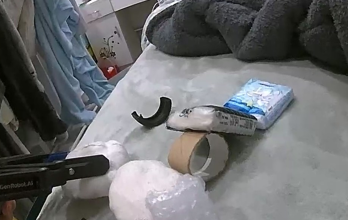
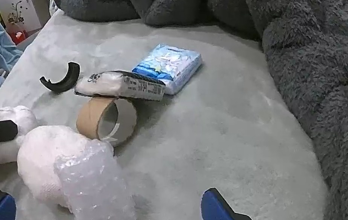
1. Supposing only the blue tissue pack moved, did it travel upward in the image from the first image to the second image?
yes
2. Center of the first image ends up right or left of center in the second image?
left
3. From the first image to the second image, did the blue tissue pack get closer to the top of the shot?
yes
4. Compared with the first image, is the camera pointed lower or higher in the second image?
lower
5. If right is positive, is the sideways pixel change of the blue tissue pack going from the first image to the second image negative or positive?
negative
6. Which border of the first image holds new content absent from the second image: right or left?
left
